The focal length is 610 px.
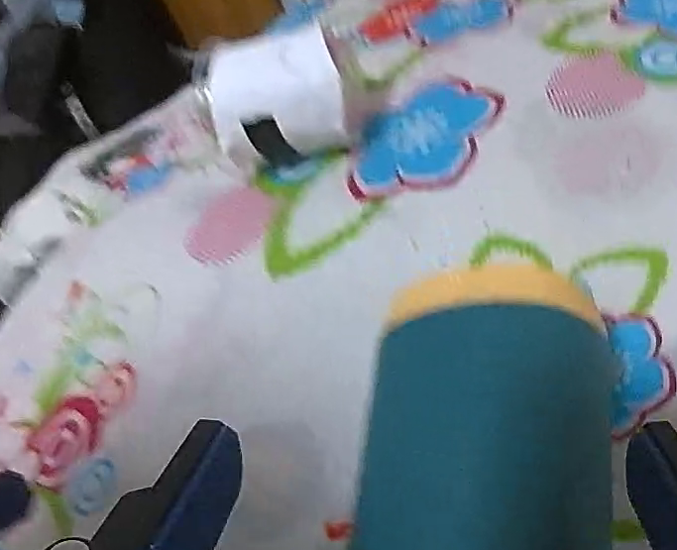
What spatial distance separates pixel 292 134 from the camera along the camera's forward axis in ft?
0.979

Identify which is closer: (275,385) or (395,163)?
(275,385)

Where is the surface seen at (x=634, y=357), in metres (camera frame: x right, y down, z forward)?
(0.096, 0.027, 0.181)

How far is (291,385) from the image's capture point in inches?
9.25

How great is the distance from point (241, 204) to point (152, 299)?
0.232 ft

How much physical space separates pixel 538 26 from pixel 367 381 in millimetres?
244

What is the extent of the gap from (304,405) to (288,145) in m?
0.141

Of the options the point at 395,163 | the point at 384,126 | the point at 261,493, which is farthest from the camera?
the point at 384,126

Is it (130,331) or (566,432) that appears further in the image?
(130,331)

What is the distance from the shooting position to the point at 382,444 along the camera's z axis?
5.54 inches

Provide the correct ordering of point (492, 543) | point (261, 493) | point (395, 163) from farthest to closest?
point (395, 163) → point (261, 493) → point (492, 543)

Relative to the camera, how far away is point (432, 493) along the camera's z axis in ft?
0.400

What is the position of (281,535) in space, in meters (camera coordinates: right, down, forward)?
(-0.022, 0.088, 0.195)

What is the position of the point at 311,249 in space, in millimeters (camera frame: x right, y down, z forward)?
(-12, -12, 282)

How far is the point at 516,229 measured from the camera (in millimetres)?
238

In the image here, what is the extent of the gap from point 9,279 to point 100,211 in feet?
1.107

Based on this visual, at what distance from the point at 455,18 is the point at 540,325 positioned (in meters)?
0.301

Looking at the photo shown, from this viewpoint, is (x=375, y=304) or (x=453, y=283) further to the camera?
(x=375, y=304)

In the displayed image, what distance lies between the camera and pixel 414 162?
0.956 feet

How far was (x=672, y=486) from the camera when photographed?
0.086 m

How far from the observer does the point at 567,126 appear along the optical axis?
26.5 centimetres

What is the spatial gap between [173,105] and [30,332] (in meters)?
0.478

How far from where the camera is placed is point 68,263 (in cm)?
37.3
